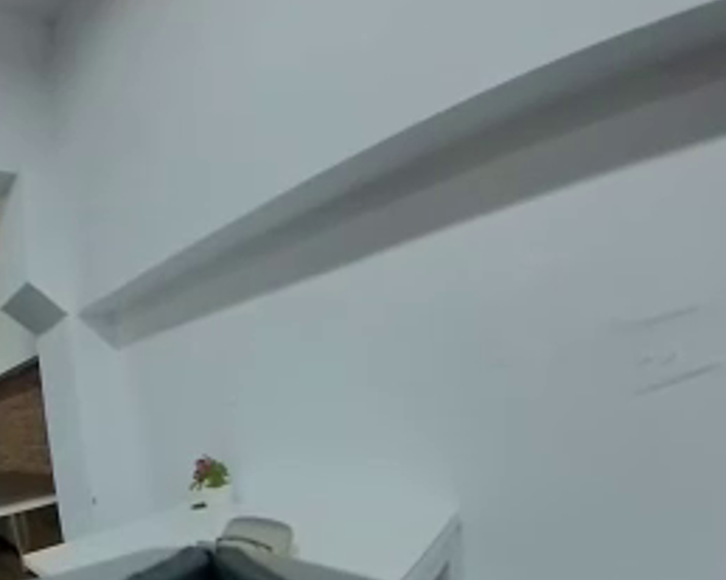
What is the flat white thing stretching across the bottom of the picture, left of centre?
A white table

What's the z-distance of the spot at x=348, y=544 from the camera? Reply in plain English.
I'd estimate 74.3 cm.

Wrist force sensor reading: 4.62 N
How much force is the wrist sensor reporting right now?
4.62 N

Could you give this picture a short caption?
A robot gripper's view of a small potted plant on a white table beside a tall, pale wall with a long recess.

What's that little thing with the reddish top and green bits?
It's a small plant with reddish flowers in a white pot.

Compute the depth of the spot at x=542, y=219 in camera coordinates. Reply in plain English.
Looks like 85.8 cm.

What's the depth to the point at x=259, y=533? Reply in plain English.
It's roughly 72.4 cm from the lens.

